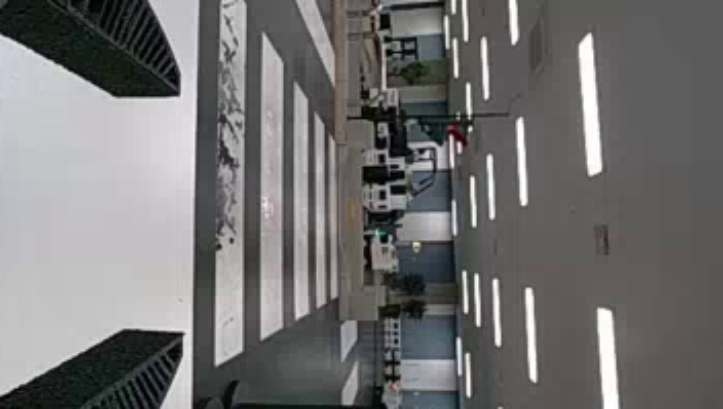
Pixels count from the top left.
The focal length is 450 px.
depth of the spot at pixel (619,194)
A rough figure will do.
358 cm.
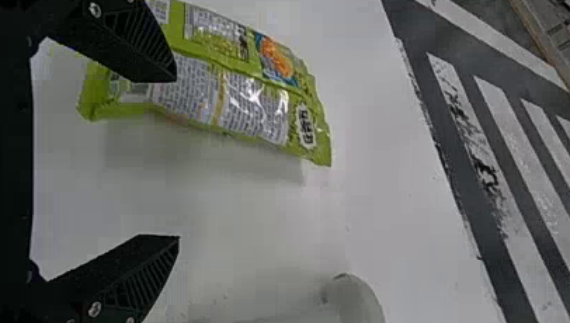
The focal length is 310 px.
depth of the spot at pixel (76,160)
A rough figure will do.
24 cm.
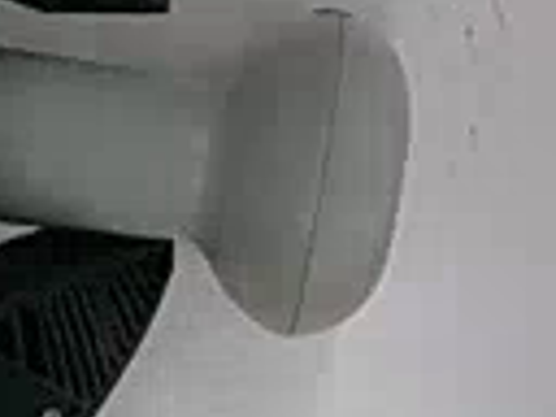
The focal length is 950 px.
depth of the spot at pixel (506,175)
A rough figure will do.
29 cm.
